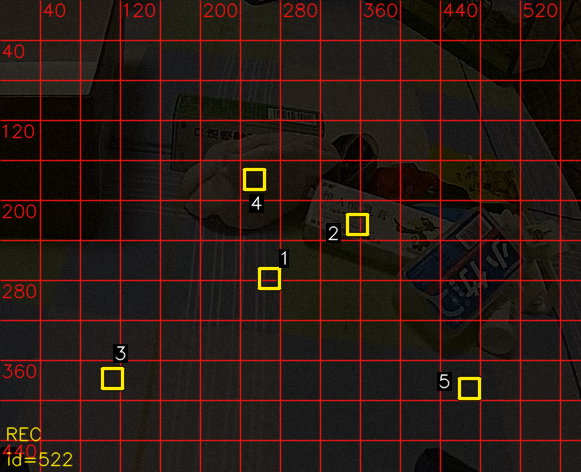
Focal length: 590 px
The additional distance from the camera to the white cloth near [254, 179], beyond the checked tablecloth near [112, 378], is 0.08 meters.
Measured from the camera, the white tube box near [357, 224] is 0.40 meters away.
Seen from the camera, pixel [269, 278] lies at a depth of 0.39 meters.
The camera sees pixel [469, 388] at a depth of 0.36 meters.
